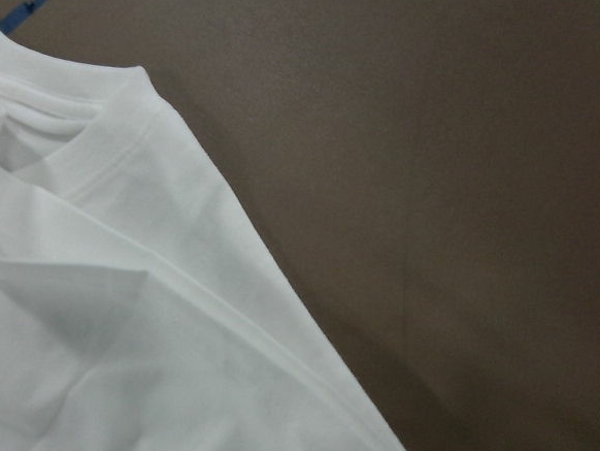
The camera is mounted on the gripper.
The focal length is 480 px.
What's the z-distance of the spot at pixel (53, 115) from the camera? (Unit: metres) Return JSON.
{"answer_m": 0.217}
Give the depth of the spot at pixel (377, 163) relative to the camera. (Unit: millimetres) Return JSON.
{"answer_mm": 190}
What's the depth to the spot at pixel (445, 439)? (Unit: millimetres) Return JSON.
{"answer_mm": 164}
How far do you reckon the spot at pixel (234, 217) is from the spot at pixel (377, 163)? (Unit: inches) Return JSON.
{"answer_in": 2.4}
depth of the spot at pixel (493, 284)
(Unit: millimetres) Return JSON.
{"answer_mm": 173}
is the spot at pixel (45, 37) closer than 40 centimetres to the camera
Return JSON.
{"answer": true}
